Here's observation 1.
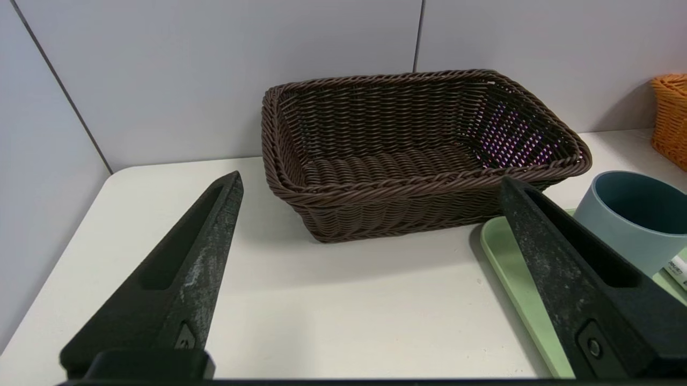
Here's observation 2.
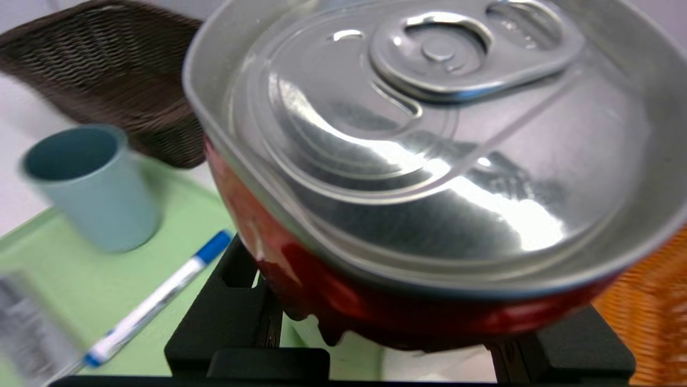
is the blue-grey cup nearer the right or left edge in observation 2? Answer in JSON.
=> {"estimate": "left"}
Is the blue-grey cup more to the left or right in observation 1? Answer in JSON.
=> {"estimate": "right"}
